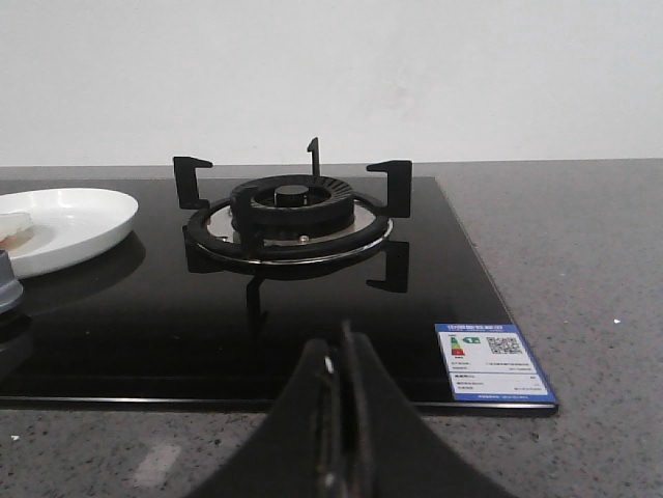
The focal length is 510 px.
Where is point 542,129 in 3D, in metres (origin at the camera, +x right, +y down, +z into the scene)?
(0.292, -0.147, 0.700)

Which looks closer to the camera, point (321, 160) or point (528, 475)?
point (528, 475)

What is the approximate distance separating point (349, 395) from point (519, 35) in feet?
2.216

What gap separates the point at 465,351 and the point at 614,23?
1.874 feet

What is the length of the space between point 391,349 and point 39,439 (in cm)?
17.3

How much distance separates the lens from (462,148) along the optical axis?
0.715m

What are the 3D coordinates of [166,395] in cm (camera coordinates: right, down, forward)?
(-7.9, 7.7, 24.9)

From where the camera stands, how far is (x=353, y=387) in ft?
0.284

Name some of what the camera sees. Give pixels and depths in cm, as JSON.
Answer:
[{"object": "blue label", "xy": [495, 360], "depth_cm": 26.6}]

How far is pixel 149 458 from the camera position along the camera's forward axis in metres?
0.219

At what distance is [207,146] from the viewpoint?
727mm

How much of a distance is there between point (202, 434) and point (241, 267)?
0.164m

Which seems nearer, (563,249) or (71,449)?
(71,449)

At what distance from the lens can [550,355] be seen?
281mm

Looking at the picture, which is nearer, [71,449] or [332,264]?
[71,449]

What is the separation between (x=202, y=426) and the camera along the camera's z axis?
0.235 m

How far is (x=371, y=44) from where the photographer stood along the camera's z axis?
66.4 cm

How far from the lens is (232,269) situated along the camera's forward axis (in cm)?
37.8
